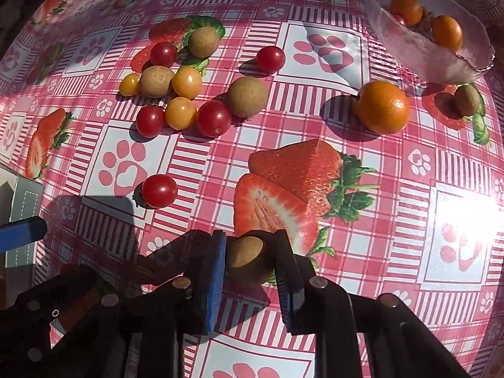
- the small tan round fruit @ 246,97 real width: 2.6 centimetres
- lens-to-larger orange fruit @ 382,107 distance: 11.9 centimetres
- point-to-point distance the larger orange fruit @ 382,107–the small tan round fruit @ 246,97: 8.1 centimetres
